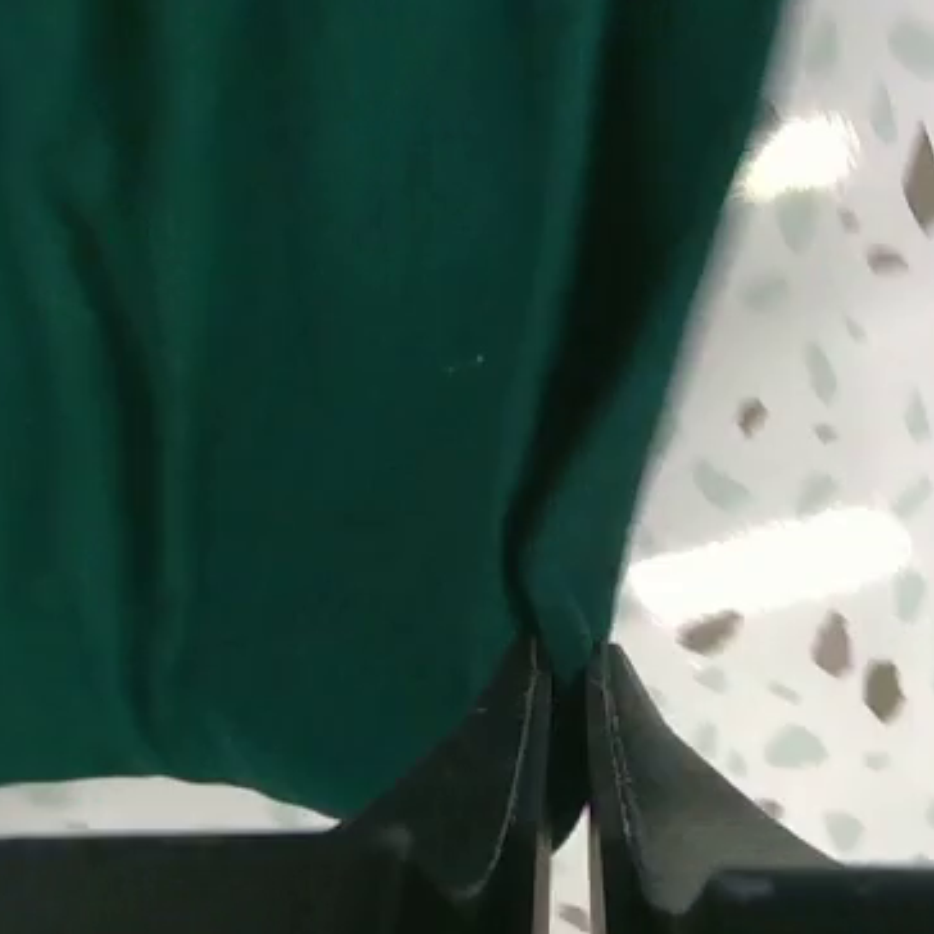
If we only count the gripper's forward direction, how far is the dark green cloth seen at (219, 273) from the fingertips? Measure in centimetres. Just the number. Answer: 14.2
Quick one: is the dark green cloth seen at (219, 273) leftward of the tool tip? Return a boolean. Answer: true
